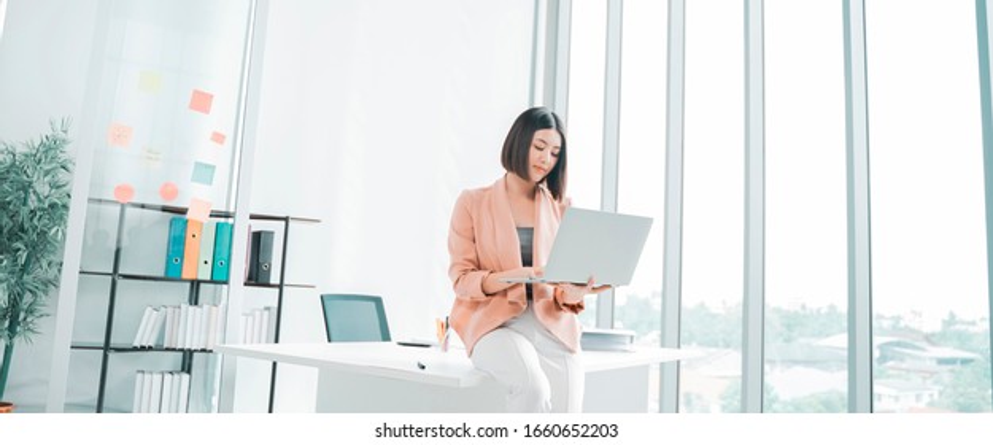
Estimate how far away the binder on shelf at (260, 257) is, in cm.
378.3
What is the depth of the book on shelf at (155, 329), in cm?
340.4
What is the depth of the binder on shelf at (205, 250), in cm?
357.0
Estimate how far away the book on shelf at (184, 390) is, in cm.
347.5
